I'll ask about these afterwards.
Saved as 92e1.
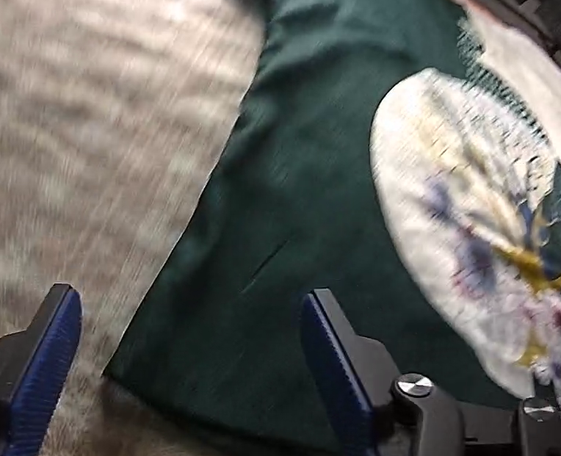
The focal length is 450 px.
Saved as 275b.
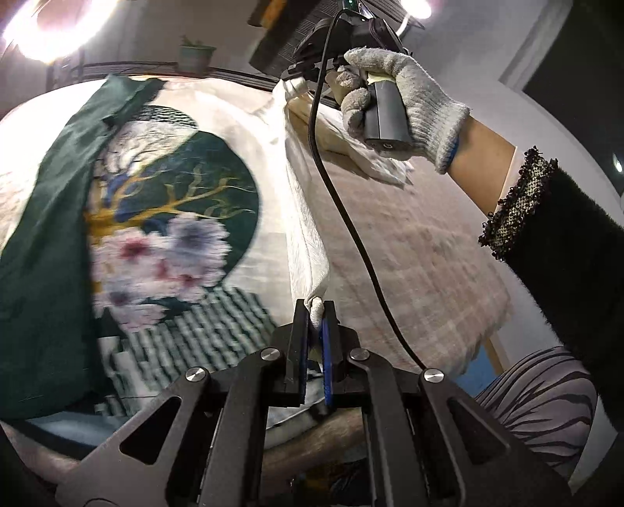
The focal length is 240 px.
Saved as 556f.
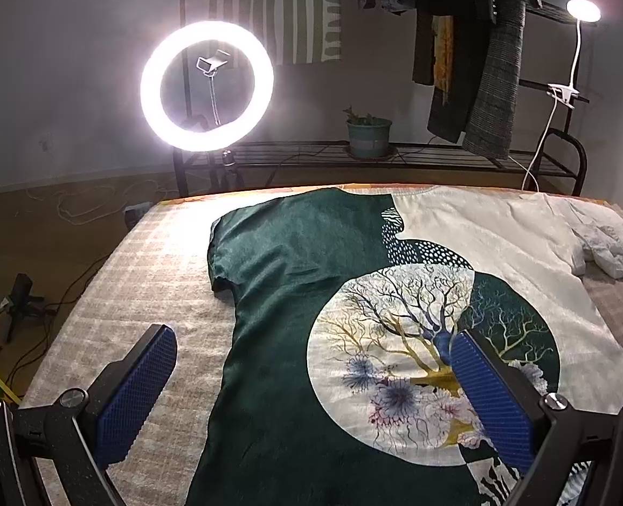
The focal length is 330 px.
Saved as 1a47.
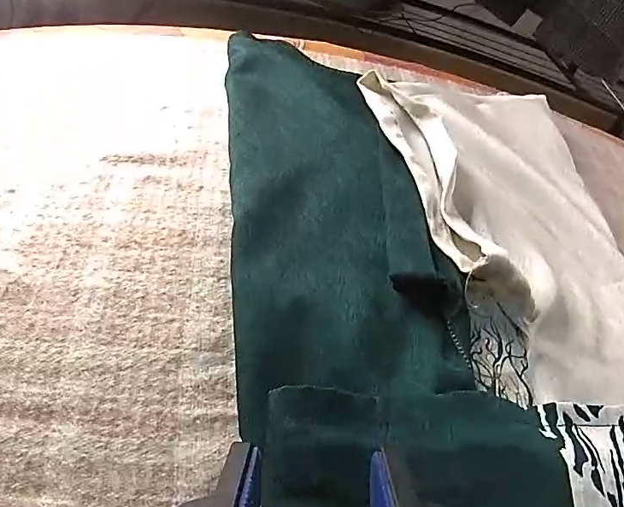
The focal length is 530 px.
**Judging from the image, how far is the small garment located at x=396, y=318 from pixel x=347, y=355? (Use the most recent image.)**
3.2 centimeters

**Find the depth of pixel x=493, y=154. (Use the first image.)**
32.3 centimeters

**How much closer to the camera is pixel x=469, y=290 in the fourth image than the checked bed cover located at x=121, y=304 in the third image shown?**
14.9 centimeters

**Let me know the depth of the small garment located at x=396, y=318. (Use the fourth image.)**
22.6 centimeters

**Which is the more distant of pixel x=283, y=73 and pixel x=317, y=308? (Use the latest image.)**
pixel x=283, y=73

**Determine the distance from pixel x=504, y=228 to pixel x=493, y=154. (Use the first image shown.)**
7.1 centimeters

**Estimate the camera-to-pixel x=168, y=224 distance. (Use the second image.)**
16.2 centimeters

